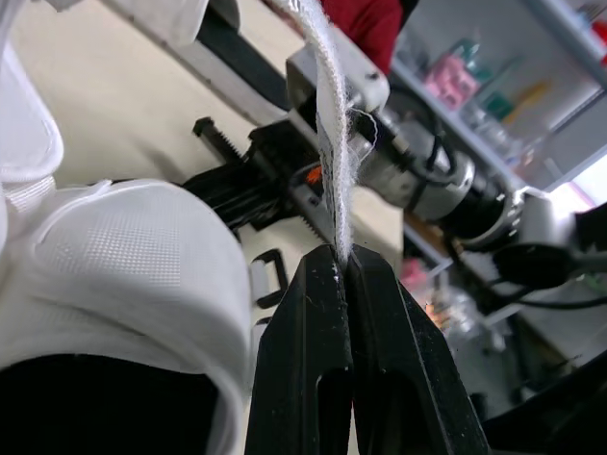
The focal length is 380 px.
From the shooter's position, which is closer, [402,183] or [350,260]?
[350,260]

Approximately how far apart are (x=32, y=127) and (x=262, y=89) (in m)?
0.242

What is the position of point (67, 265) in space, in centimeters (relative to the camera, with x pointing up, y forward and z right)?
(-1.1, 10.3, -6.5)

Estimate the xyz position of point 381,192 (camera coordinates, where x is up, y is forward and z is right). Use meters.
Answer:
(0.025, 0.280, 0.058)

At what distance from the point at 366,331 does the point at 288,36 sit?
2.147 ft

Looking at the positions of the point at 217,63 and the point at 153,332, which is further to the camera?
the point at 217,63

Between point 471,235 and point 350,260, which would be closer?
point 350,260

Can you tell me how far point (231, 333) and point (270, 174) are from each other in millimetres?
105

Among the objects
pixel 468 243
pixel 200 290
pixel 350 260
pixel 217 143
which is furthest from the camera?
pixel 468 243

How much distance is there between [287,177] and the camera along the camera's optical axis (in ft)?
0.655

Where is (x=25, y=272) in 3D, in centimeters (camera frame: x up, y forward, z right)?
(-1.2, 10.1, -7.4)

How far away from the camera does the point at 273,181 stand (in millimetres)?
205

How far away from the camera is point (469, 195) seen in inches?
11.10

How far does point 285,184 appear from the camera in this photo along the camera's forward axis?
201mm

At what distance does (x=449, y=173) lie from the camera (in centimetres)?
26.5

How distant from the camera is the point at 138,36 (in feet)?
1.075

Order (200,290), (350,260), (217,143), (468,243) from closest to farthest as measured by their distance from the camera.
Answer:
(350,260), (200,290), (217,143), (468,243)

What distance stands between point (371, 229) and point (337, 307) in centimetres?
32.7

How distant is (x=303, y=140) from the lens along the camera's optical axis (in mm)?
212

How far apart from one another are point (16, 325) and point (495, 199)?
30.1cm

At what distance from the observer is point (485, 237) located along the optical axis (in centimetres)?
30.2

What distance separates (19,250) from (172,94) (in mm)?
242

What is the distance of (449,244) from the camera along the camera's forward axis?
33.6 centimetres
